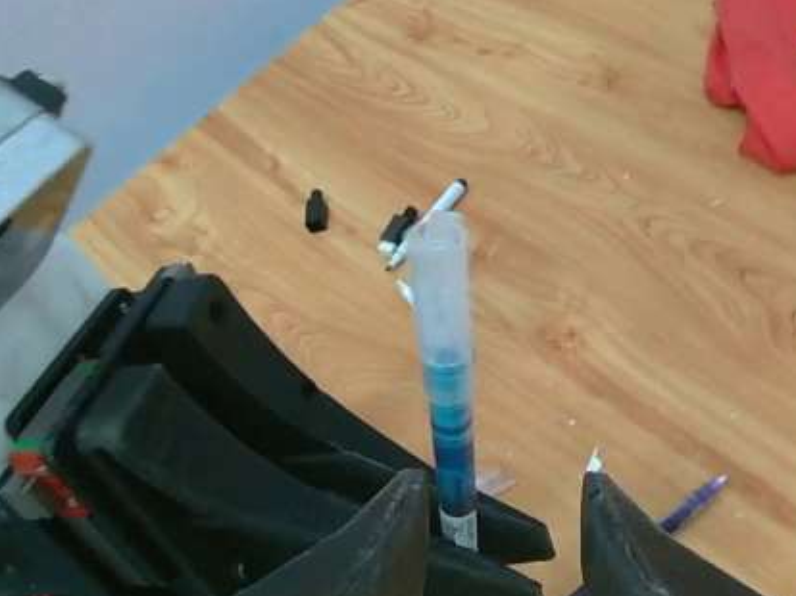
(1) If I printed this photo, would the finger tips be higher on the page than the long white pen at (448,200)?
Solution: No.
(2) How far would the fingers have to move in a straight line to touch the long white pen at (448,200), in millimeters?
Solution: From the fingertips, the distance to the long white pen at (448,200) comes to 402mm.
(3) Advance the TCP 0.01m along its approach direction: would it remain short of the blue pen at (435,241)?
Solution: yes
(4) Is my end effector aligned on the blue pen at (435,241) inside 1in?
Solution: no
